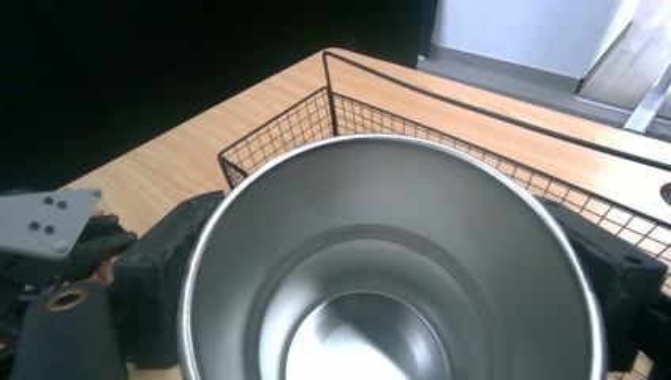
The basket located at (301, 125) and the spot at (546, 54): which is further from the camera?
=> the spot at (546, 54)
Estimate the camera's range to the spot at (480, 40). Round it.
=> 66 inches
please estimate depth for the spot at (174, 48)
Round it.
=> 44 inches
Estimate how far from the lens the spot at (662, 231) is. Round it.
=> 12 inches
